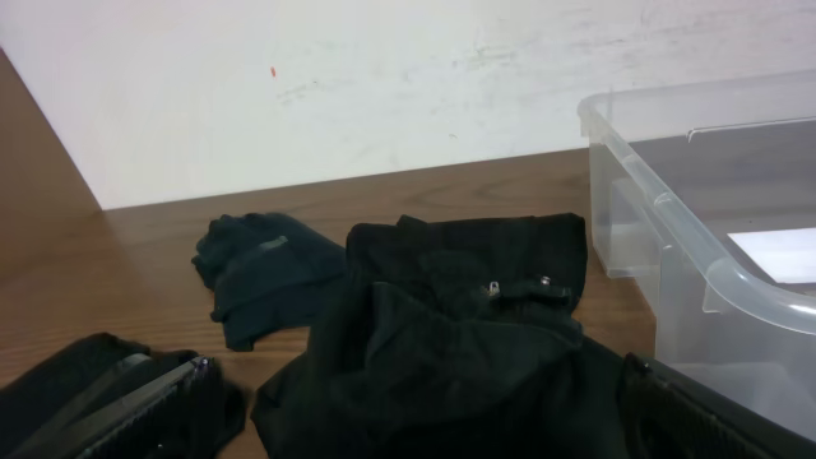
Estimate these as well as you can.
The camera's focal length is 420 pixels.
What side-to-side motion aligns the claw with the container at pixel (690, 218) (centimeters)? That's 12.3 centimeters right.
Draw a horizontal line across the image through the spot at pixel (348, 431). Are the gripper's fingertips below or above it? In the image, the gripper's fingertips are above the spot at pixel (348, 431).
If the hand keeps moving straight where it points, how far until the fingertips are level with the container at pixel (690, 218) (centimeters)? About 9.4 centimeters, forward only.
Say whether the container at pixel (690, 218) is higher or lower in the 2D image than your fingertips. In the 2D image, the container at pixel (690, 218) appears higher than the fingertips.
